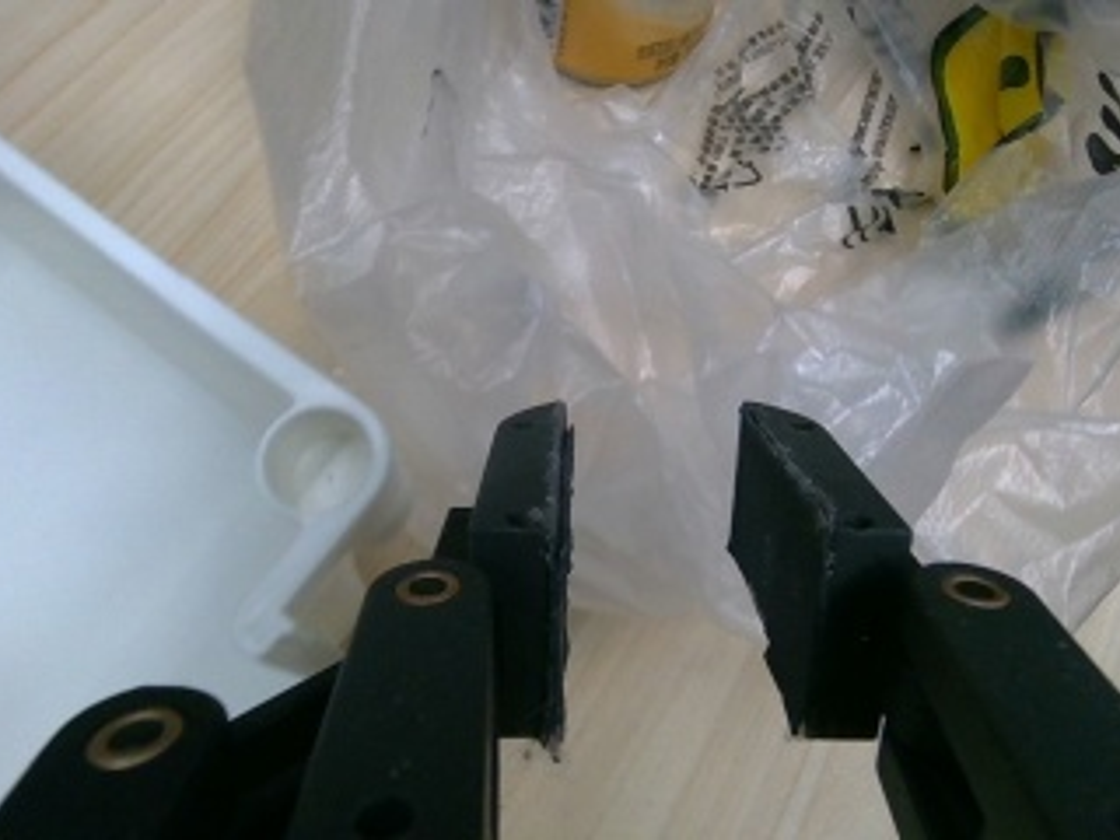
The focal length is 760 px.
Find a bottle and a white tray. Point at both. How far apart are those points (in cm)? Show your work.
Bottle: pixel (621, 40), depth ≈ 21.3 cm
White tray: pixel (120, 481), depth ≈ 19.1 cm
Gap in the image plane ≈ 17.7 cm
Depth gap = 21.3 - 19.1 = 2.2 cm
Straight-line distance = √(gap in the image plane² + depth gap²) = √(17.7² + 2.2²) = 17.8 cm
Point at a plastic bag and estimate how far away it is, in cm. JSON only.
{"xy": [848, 236], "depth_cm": 21.3}
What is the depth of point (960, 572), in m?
0.072
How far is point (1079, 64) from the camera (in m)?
0.206
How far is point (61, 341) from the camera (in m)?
0.202
